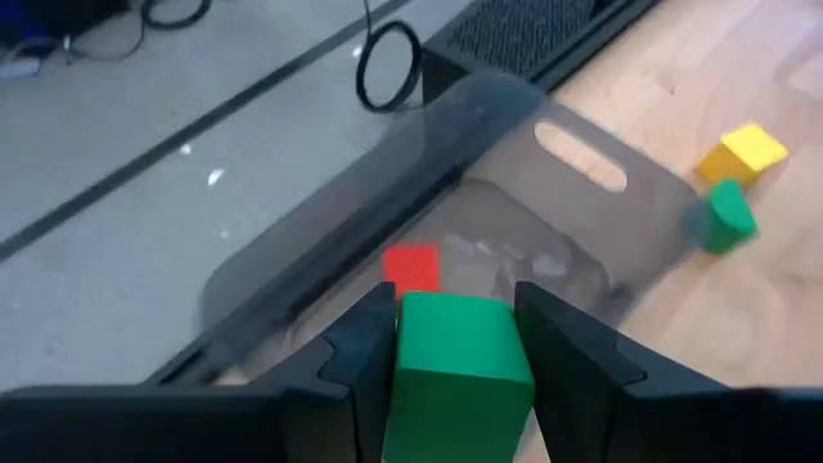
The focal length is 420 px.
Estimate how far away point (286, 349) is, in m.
0.237
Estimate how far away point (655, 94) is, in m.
0.323
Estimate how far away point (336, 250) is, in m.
0.245
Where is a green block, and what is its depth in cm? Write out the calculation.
Pixel: (458, 367)
Edge pixels: (394, 374), (534, 393)
Span in pixels = sqrt((534 - 394)^2 + (393 - 374)^2) = 141 px
Physical span ≈ 2.7 cm
Depth = focal length * physical span / span in pixels = 420 * 2.7 / 141 = 8.0 cm
